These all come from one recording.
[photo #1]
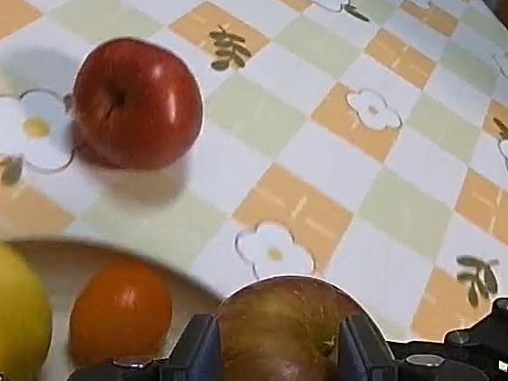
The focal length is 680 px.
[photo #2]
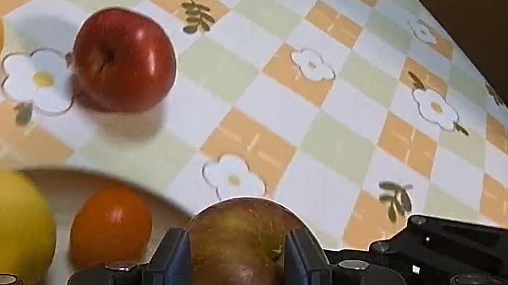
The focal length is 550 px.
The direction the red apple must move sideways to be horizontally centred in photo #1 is right.
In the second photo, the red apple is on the left.
